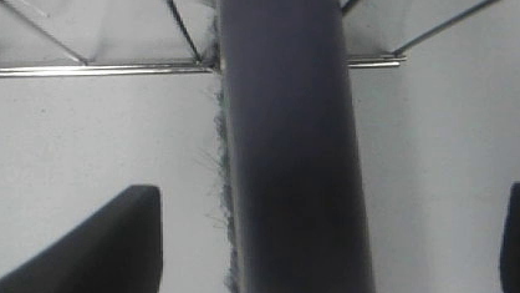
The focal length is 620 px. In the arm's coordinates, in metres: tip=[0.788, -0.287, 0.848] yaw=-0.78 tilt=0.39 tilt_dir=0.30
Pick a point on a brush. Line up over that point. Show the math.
Brush: pixel (289, 163)
Where the gripper would land: (317, 206)
Offset right in the picture ≈ -0.006 m
Offset up in the picture ≈ 0.009 m
Picture right, in the arm's axes = (cos(yaw), sin(yaw)) = (cos(-0.78), sin(-0.78)) = (0.711, -0.703)
Picture up, in the arm's axes = (-sin(yaw), cos(yaw)) = (0.703, 0.711)
Move = offset right × picture right + offset up × picture up = -0.006 × (0.711, -0.703) + 0.009 × (0.703, 0.711) = (0.002, 0.011) m
New position = tip + move = (0.788, -0.287) + (0.002, 0.011) = (0.790, -0.276) m
Length of the move = √(0.002² + 0.011²) = 0.011 m
Lined up before moving (within 0.02 m)? 0.011 < 0.02, so yes
